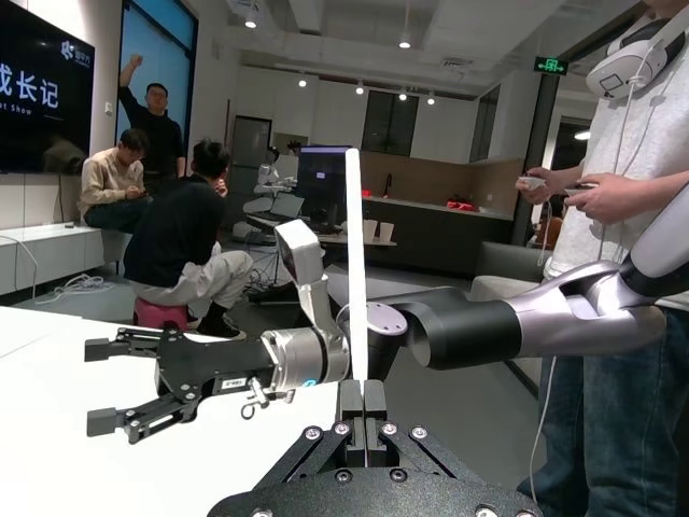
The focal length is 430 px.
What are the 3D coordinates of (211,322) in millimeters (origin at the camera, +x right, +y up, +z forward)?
(-737, -344, 2363)

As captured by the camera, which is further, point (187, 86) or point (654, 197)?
point (187, 86)

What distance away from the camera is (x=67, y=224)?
2987mm

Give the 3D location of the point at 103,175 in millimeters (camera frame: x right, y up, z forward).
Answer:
(-1647, 591, 2888)

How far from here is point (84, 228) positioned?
2.92 m

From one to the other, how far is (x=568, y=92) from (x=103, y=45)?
15.627 feet

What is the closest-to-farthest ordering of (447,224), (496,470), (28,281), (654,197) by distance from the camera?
1. (654,197)
2. (496,470)
3. (28,281)
4. (447,224)

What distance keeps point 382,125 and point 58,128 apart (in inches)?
164.19

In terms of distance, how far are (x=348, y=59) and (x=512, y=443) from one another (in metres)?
5.41

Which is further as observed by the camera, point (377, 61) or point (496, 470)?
point (377, 61)

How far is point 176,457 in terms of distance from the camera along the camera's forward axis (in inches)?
19.38

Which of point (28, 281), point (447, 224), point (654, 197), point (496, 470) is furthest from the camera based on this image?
point (447, 224)

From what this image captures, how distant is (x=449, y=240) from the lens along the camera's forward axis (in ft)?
15.35

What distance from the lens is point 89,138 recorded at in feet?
10.33

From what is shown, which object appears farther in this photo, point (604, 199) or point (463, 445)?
point (463, 445)

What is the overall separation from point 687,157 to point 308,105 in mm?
5769

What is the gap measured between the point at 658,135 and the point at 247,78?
19.807 feet

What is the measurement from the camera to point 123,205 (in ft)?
9.67

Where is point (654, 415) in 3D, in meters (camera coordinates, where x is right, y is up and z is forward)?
(0.589, -0.293, 0.796)

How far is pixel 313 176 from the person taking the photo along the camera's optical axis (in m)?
2.82

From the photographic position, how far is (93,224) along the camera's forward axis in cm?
295.0

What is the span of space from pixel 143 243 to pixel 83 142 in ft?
5.56

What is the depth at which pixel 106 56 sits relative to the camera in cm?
332.7
